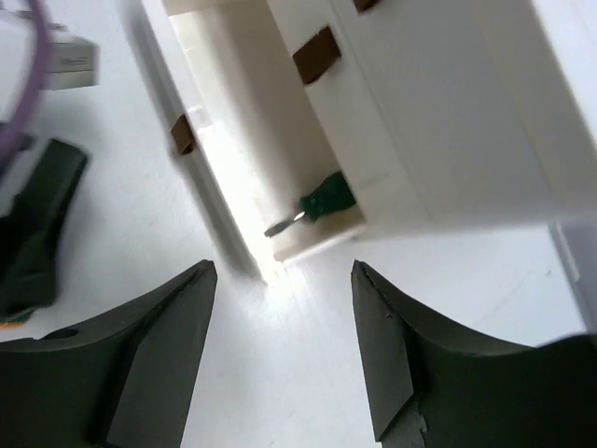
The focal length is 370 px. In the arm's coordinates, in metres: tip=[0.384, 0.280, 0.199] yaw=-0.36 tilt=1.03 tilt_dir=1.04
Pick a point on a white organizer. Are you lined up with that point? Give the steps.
White organizer: at (454, 128)
Going straight down, the gripper lands at: (232, 271)
Error right in the image ≈ 0.076 m
Error up in the image ≈ 0.065 m
Image right, in the arm's axes = (cos(yaw), sin(yaw)) = (cos(-0.36), sin(-0.36)) = (0.936, -0.352)
Image up, in the arm's axes = (-sin(yaw), cos(yaw)) = (0.352, 0.936)
Move = error right × image right + error up × image up = 0.076 × (0.936, -0.352) + 0.065 × (0.352, 0.936) = (0.094, 0.034) m
New position = tip + move = (0.384, 0.280) + (0.094, 0.034) = (0.478, 0.314) m
Distance to move = √(0.094² + 0.034²) = 0.100 m
Lined up (within 0.02 m)? 0.100 ≥ 0.02, so no
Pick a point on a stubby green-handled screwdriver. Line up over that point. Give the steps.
Stubby green-handled screwdriver: at (332, 196)
Going straight down, the gripper lands at: (232, 271)
Error right in the image ≈ 0.080 m
Error up in the image ≈ 0.065 m
Image right, in the arm's axes = (cos(yaw), sin(yaw)) = (cos(-0.36), sin(-0.36)) = (0.936, -0.352)
Image up, in the arm's axes = (-sin(yaw), cos(yaw)) = (0.352, 0.936)
Move = error right × image right + error up × image up = 0.080 × (0.936, -0.352) + 0.065 × (0.352, 0.936) = (0.098, 0.033) m
New position = tip + move = (0.384, 0.280) + (0.098, 0.033) = (0.482, 0.313) m
Distance to move = √(0.098² + 0.033²) = 0.103 m
Already lined up (within 0.02 m)? 0.103 ≥ 0.02, so no
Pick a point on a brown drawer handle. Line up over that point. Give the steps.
Brown drawer handle: at (318, 55)
Going straight down, the gripper lands at: (232, 271)
Error right in the image ≈ 0.033 m
Error up in the image ≈ 0.131 m
Image right, in the arm's axes = (cos(yaw), sin(yaw)) = (cos(-0.36), sin(-0.36)) = (0.936, -0.352)
Image up, in the arm's axes = (-sin(yaw), cos(yaw)) = (0.352, 0.936)
Move = error right × image right + error up × image up = 0.033 × (0.936, -0.352) + 0.131 × (0.352, 0.936) = (0.077, 0.111) m
New position = tip + move = (0.384, 0.280) + (0.077, 0.111) = (0.461, 0.391) m
Distance to move = √(0.077² + 0.111²) = 0.135 m
Already lined up (within 0.02 m)? 0.135 ≥ 0.02, so no
